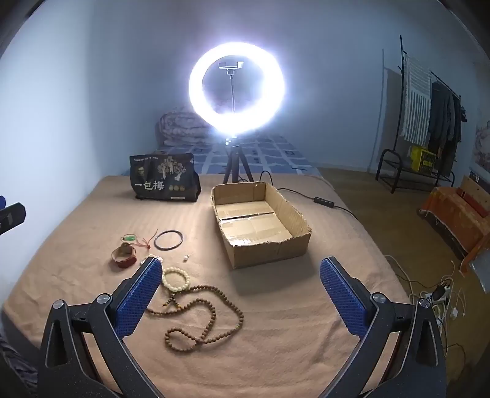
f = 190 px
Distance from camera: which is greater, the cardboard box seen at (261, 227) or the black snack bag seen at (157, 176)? black snack bag
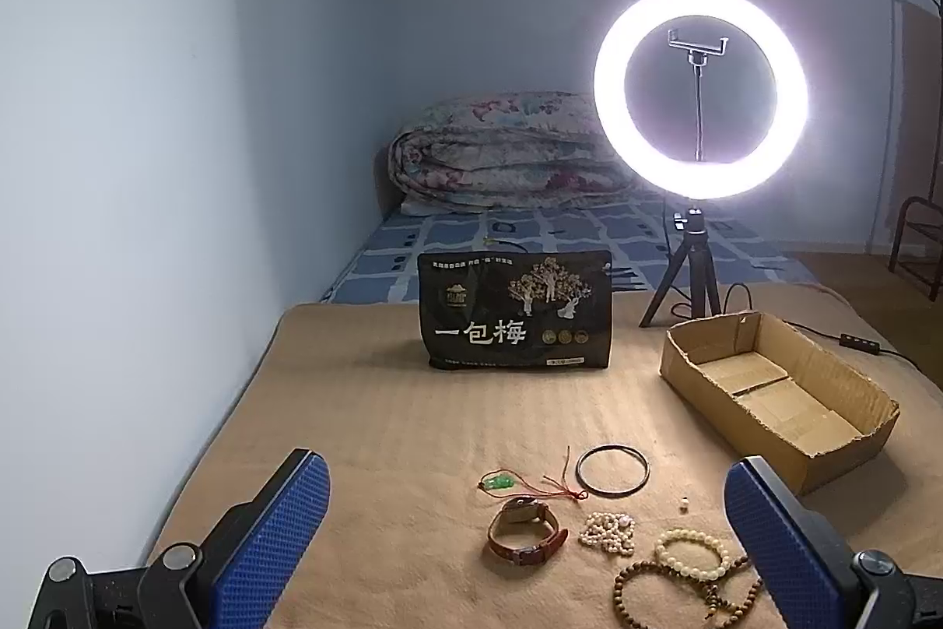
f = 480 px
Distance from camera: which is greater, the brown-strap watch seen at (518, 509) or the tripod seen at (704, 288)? tripod
